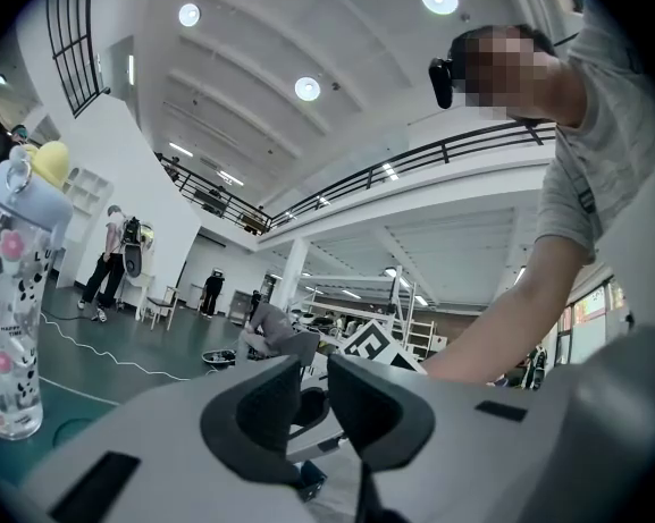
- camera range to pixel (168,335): 184.6 cm
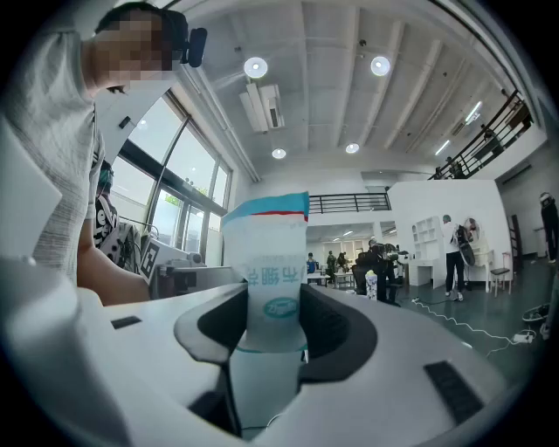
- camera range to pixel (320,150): 581.1 cm
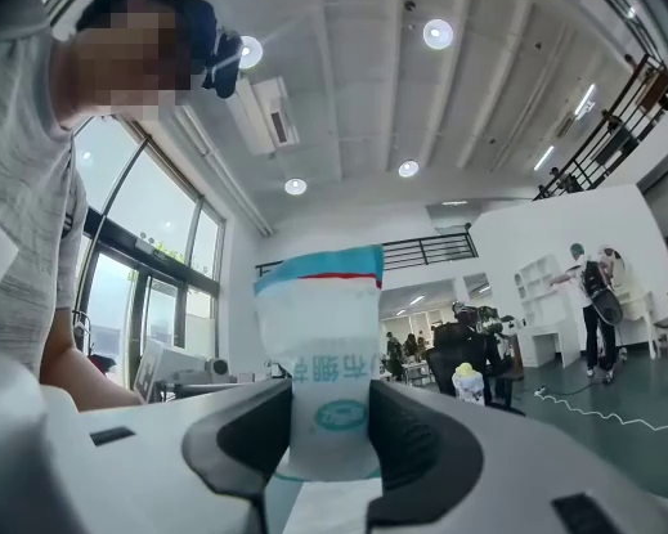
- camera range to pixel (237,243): 445.0 cm
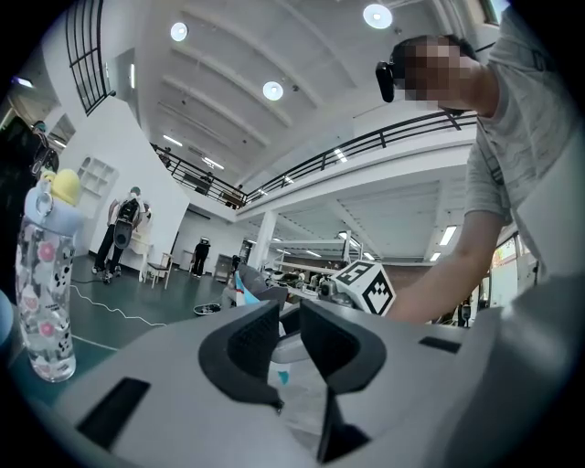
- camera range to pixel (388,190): 203.1 cm
